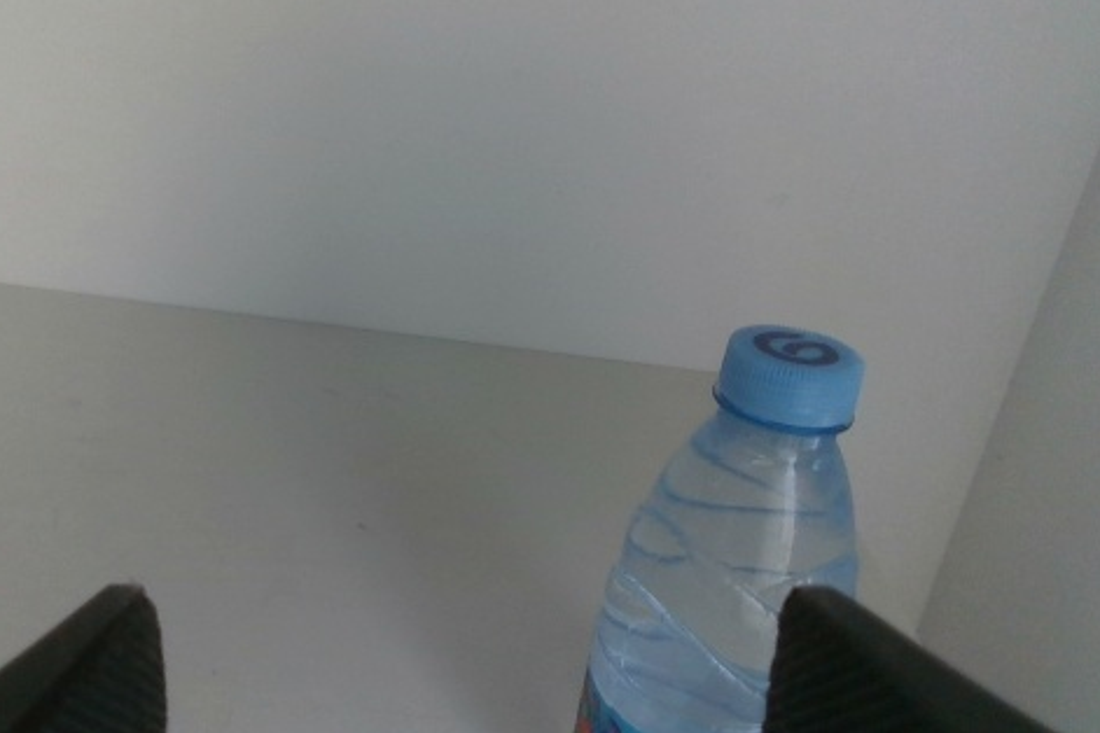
Query: Set the gripper width for the blue cap at (788, 372): how wide is it (cm)?
Result: 3.0 cm or so.
